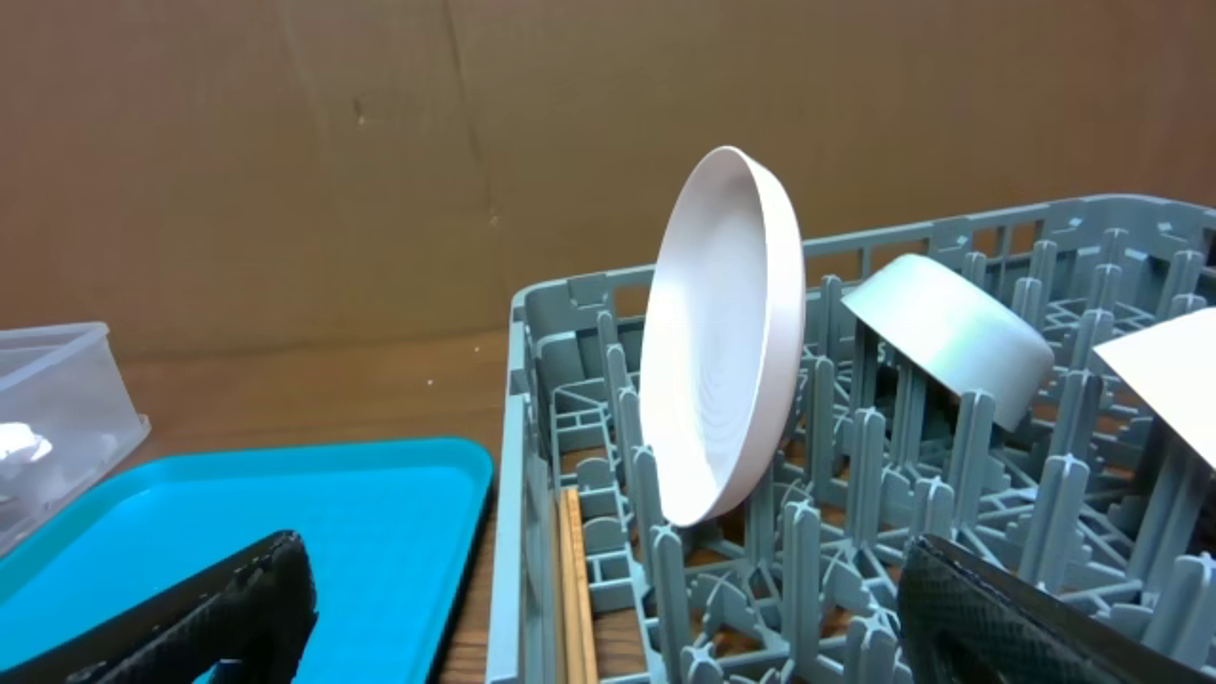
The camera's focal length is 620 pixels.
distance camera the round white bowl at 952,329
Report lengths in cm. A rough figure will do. 31 cm
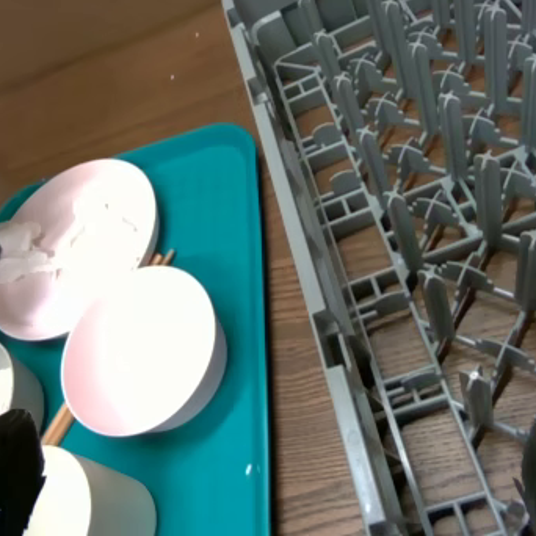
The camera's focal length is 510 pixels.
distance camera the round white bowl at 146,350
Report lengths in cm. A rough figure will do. 38 cm
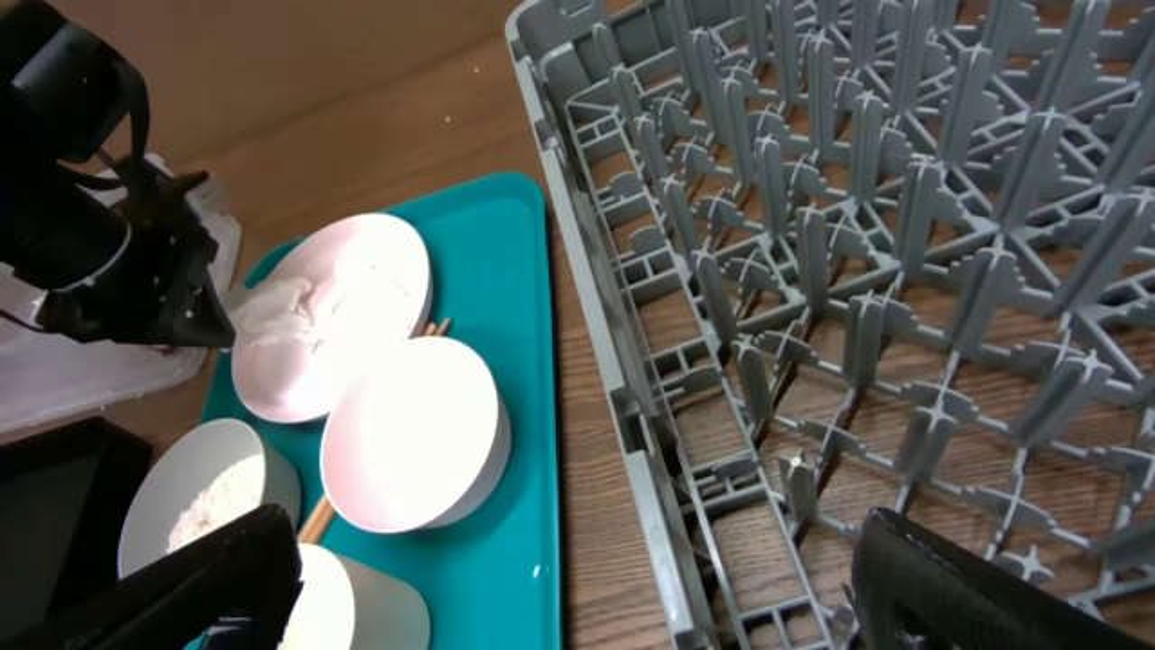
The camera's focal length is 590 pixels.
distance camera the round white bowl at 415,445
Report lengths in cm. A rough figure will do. 38 cm
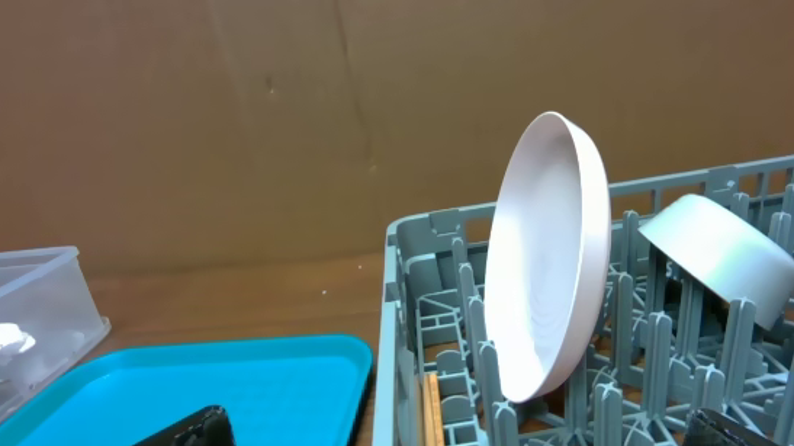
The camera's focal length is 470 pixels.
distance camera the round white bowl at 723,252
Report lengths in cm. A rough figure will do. 31 cm
